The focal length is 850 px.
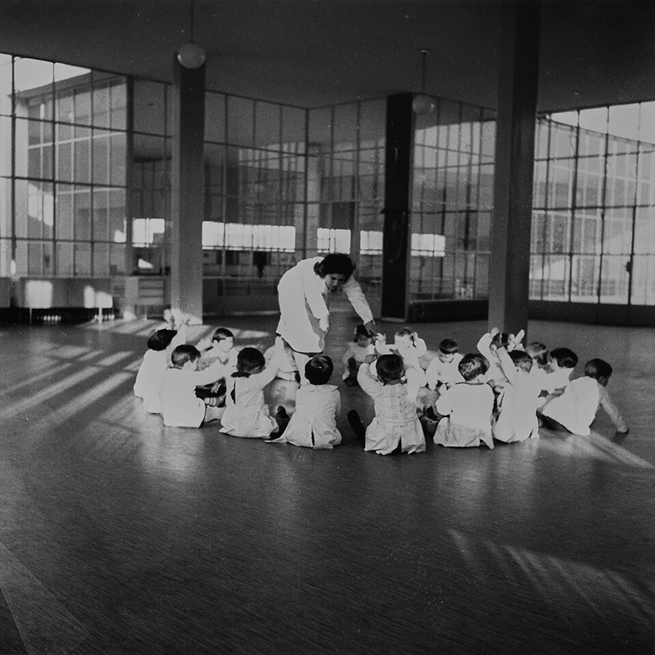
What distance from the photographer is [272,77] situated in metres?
19.8

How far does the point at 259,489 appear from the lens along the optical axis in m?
5.47

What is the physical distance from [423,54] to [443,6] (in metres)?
3.53

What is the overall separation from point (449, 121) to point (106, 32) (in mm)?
10269

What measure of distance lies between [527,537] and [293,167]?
20860 mm

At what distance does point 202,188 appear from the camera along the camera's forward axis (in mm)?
18500

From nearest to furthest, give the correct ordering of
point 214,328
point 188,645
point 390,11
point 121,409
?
point 188,645
point 121,409
point 390,11
point 214,328

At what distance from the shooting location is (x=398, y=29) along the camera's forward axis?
1484 centimetres

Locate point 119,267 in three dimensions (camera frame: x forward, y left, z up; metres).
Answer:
(21.83, 5.33, 1.53)

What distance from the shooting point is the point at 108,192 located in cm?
2086

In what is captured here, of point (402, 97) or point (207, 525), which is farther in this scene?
point (402, 97)

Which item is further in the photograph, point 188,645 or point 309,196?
point 309,196

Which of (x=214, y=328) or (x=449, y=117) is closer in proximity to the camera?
(x=214, y=328)

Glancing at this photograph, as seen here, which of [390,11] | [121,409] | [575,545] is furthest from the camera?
[390,11]

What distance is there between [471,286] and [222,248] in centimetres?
709

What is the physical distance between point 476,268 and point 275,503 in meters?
19.7

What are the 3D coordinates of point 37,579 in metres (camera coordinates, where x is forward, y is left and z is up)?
(3.89, 1.32, -1.15)

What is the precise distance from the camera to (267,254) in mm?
24141

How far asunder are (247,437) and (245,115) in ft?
58.1

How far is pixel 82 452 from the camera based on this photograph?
6516 mm

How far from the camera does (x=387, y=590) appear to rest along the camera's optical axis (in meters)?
3.83

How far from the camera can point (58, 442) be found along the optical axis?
684cm

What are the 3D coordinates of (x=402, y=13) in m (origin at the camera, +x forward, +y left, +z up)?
(13.73, -1.21, 5.07)
